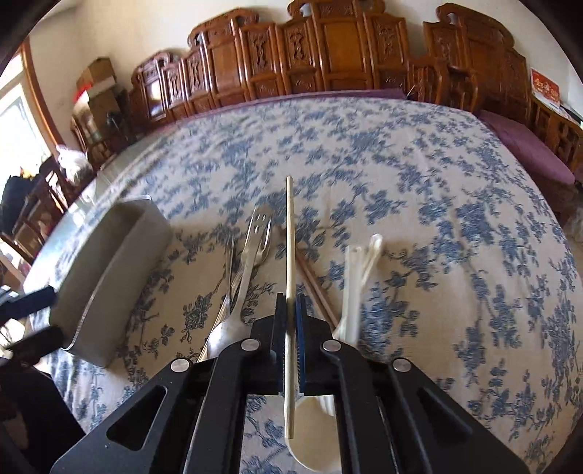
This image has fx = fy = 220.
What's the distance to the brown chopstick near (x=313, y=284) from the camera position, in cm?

approx. 17.7 cm

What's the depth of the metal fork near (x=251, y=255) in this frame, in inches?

approx. 8.4 in

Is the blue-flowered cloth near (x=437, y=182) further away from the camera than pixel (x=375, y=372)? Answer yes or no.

yes

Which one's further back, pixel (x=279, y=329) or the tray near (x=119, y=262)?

the tray near (x=119, y=262)

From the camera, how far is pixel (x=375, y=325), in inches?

approx. 5.8 in

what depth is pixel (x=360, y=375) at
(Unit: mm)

approx. 63 mm

